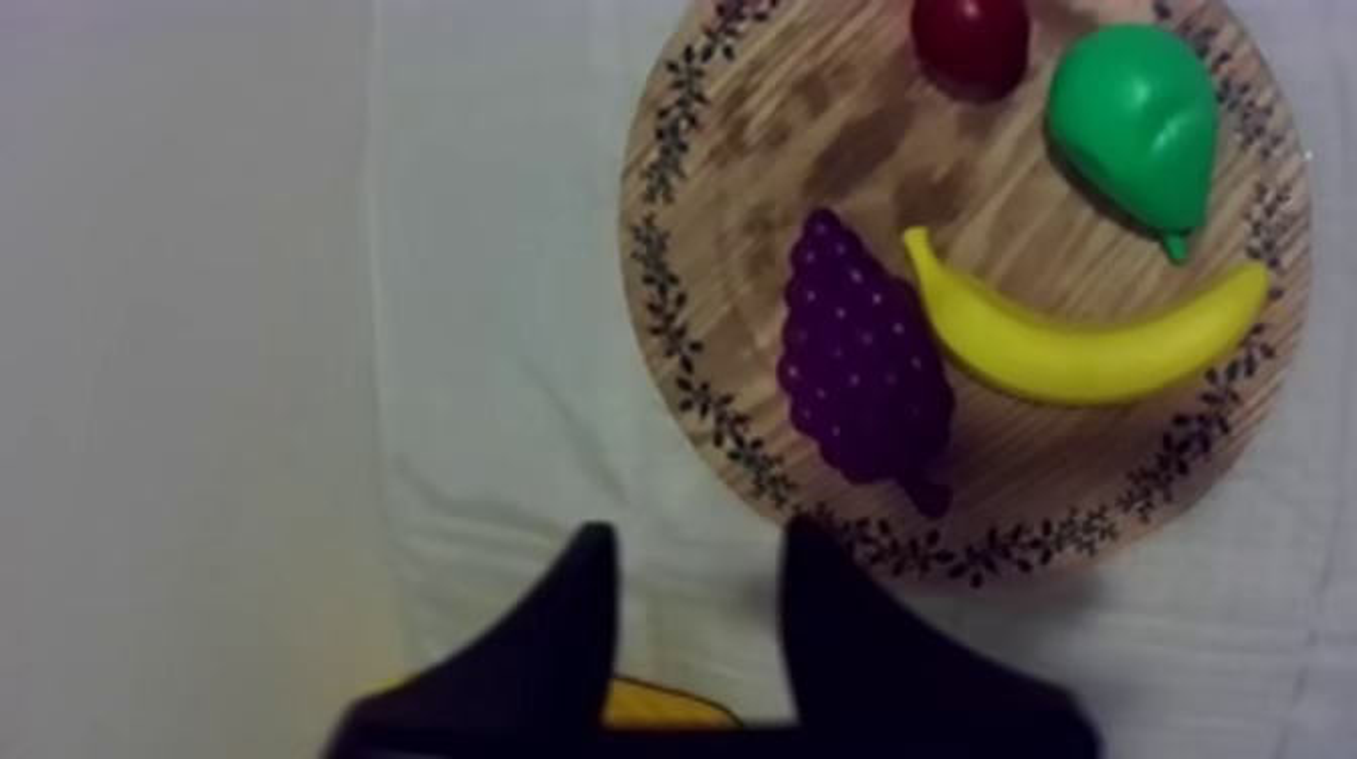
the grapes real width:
0.066 m
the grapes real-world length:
0.121 m
